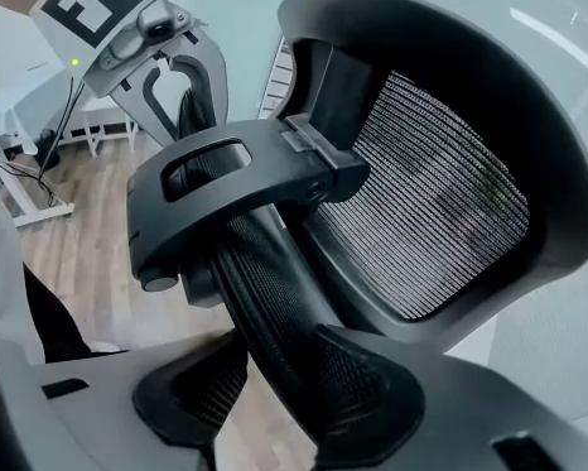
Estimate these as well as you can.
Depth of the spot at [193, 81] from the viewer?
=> About 5.6 inches.
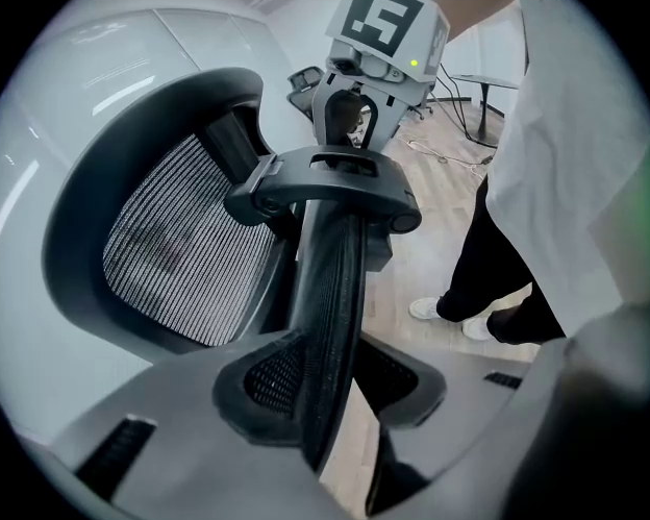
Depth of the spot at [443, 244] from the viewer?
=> About 33.2 inches.
